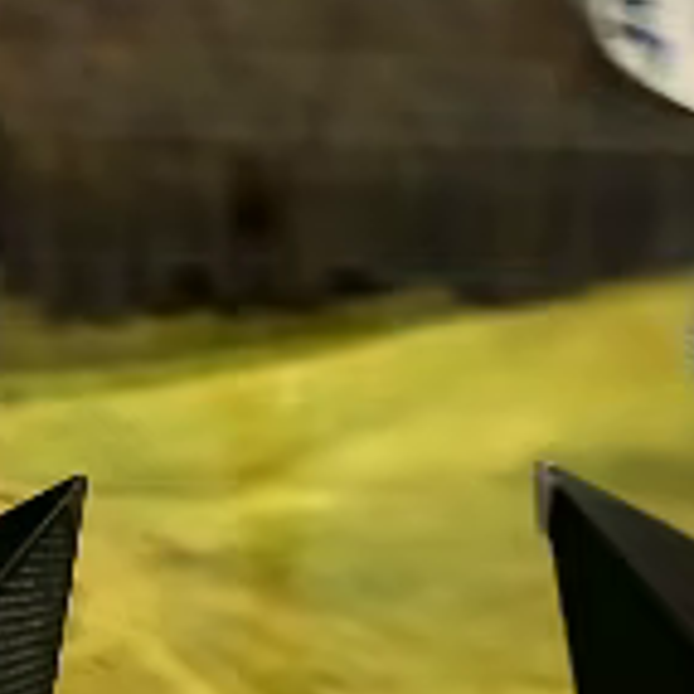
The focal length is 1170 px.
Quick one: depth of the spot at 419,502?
36.8 centimeters.
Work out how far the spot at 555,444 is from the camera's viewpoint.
37.1 centimeters.
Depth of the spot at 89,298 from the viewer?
35.2 centimeters.
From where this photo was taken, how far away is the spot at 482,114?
35.6 centimeters.
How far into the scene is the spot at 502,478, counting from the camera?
37.0 centimeters.
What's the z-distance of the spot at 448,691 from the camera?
37.3 centimeters.
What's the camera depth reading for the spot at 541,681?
37.6 centimeters.
